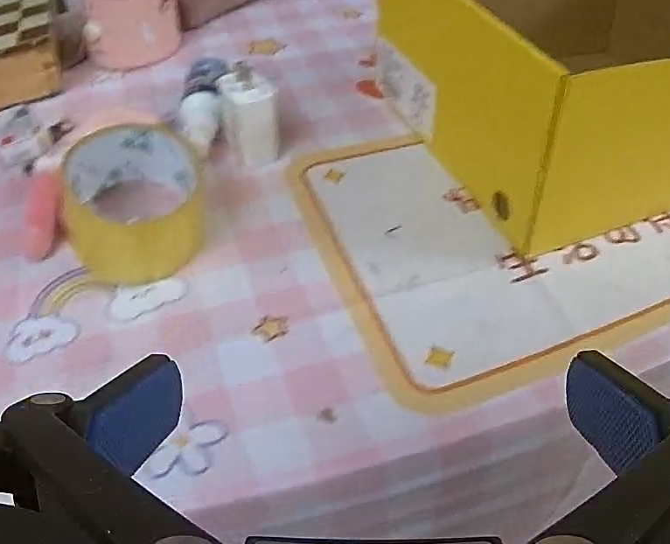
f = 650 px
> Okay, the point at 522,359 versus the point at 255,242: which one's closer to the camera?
the point at 522,359
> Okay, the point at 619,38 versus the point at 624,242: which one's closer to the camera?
the point at 624,242
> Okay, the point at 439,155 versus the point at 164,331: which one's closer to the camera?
the point at 164,331
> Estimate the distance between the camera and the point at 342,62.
54.0 centimetres
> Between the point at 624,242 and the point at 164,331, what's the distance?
27.2 centimetres
